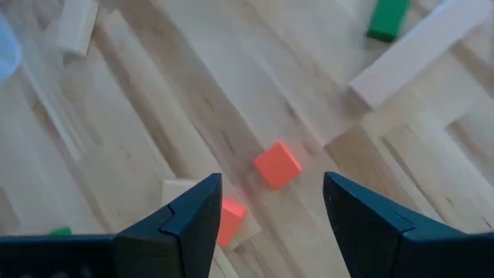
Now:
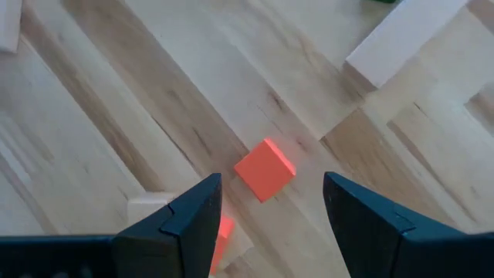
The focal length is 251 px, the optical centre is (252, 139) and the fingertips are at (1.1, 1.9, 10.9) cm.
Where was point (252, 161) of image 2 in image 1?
[267, 157]
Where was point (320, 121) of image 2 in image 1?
[325, 132]
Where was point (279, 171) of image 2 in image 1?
[289, 167]
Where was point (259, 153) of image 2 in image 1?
[273, 152]
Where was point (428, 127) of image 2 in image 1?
[413, 144]
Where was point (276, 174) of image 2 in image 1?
[286, 169]
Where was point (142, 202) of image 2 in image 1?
[175, 182]
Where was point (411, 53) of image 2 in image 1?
[401, 83]
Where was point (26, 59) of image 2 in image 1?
[92, 62]
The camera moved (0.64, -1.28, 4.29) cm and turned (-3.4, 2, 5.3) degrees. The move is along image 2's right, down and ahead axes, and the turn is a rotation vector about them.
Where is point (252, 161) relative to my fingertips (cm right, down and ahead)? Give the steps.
Same point in image 1: (267, 157)
Lens distortion: small
Corrected for the turn = (267, 157) rotated by (3.4, -2, -5.3) degrees = (259, 141)
Parallax in y = 141 - 161 = -20 px
Pixels from centre = 141 - 139 = 2 px
Depth = (focal length * move down - pixels from centre * move ahead) / parallax = (251 * (-1.28) - 2 * 4.29) / (-20) = (-321.28 - 8.58) / (-20) = -329.86 / (-20) = 16.5 cm
Right of the camera = (x - centre x) * depth / focal length = (252 - 252) * 16.5 / 251 = 0.0 cm
Down from the camera = (y - centre y) * depth / focal length = (161 - 139) * 16.5 / 251 = 1.4 cm
From the fingertips = (right, down, depth) - fingertips = (0.0, 1.4, 16.5) - (1.1, 1.9, 10.9) = (-1.1, -0.5, 5.6) cm
Between the fingers? no
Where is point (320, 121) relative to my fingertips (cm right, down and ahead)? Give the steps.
Same point in image 1: (325, 132)
Lens distortion: small, but the shift is too small to rely on once the turn is undone
Depth ~ 18.6 cm
Right of the camera = (x - centre x) * depth / focal length = (320 - 252) * 18.6 / 251 = 5.0 cm
Down from the camera = (y - centre y) * depth / focal length = (121 - 139) * 18.6 / 251 = -1.3 cm
From the fingertips = (right, down, depth) - fingertips = (5.0, -1.3, 18.6) - (1.1, 1.9, 10.9) = (3.9, -3.2, 7.7) cm
Between the fingers? no
